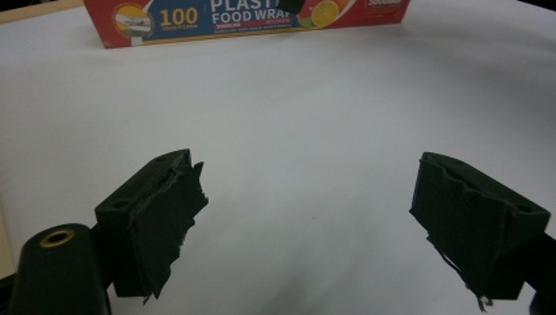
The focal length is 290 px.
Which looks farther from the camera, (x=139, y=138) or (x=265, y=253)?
(x=139, y=138)

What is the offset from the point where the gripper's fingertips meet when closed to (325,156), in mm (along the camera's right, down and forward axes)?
(25, -8, 91)

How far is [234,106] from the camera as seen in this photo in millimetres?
238

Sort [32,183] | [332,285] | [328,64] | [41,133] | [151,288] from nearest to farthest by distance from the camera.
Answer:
[151,288] < [332,285] < [32,183] < [41,133] < [328,64]

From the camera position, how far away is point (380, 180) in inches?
7.58

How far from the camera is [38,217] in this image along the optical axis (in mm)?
166

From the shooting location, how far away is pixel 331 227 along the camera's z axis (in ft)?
0.551

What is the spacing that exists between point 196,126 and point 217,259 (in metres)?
0.108

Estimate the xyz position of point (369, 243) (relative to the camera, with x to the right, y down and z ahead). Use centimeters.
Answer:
(5.2, 4.9, 16.2)

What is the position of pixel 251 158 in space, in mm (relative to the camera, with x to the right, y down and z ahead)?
(-19, 0, 202)

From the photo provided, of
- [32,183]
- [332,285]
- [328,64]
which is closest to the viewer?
[332,285]

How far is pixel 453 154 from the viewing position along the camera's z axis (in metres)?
0.211

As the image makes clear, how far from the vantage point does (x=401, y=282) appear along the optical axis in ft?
0.486

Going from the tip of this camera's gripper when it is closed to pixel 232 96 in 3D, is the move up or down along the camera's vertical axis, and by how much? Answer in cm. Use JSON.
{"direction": "up", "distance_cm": 6.1}

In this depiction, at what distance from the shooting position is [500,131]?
229 mm

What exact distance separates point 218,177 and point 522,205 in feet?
0.516

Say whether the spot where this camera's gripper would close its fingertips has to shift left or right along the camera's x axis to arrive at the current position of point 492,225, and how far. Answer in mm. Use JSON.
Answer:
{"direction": "right", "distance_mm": 40}

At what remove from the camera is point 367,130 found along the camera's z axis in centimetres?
22.5

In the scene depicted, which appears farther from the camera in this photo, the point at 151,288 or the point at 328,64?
the point at 328,64

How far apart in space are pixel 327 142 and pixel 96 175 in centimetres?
16.1

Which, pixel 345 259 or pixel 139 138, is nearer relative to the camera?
pixel 345 259

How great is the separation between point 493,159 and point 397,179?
0.080 m

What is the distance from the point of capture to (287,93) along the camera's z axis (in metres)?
0.252

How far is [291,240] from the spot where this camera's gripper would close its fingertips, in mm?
63

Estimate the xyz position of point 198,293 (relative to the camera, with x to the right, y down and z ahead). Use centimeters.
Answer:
(-4.0, 6.8, 14.2)

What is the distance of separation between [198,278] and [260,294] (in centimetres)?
3.3

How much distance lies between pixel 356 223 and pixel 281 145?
77 mm
